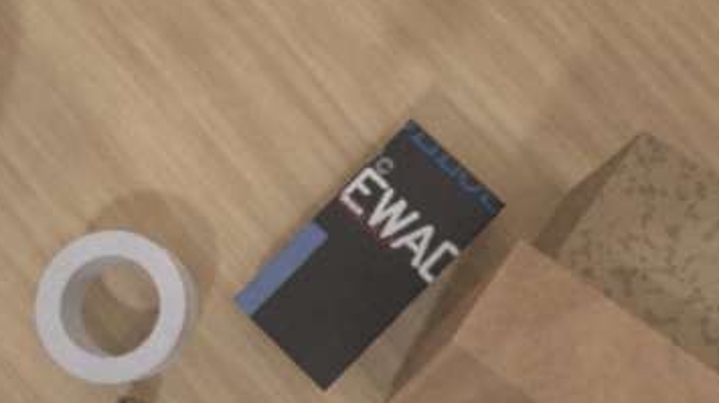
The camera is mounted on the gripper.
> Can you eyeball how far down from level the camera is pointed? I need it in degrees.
about 79°
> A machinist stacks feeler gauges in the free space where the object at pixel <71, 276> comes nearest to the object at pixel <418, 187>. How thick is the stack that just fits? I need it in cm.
about 1.5 centimetres
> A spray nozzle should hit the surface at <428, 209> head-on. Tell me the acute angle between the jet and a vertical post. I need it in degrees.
about 0°
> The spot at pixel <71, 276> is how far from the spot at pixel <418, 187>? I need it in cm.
about 11.2 centimetres
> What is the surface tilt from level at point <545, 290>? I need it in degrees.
about 17°
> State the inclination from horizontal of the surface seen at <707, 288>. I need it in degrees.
about 0°
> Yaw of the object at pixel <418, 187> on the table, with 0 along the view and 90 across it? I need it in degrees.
about 48°
